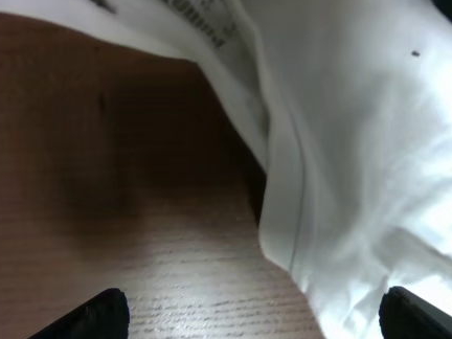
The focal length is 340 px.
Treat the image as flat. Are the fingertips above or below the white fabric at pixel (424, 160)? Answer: below
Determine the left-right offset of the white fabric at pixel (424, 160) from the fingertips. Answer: 6.5 cm right
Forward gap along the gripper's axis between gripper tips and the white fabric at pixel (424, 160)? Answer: 4.9 cm
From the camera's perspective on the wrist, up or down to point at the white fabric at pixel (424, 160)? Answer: up
